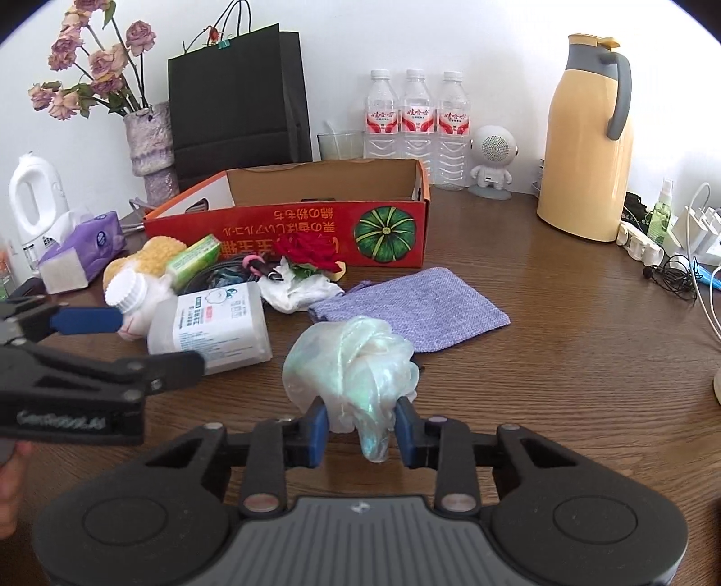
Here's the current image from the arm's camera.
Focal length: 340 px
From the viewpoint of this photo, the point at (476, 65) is 440 mm away.
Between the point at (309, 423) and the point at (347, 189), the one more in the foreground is the point at (309, 423).
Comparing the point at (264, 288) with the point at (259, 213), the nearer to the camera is the point at (264, 288).
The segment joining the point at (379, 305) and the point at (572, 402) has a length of 160 mm.
